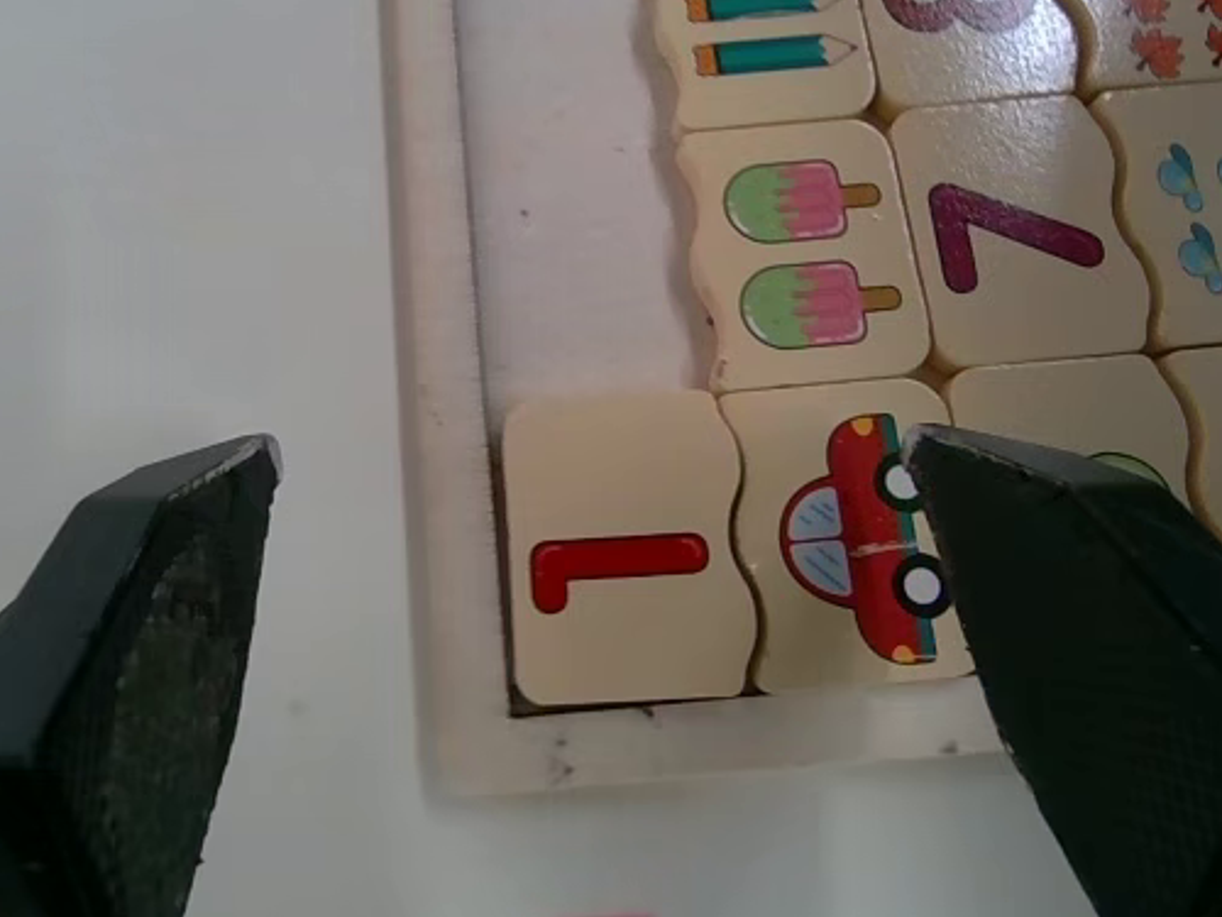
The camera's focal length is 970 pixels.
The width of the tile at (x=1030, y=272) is three centimetres.
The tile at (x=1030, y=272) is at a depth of twelve centimetres.
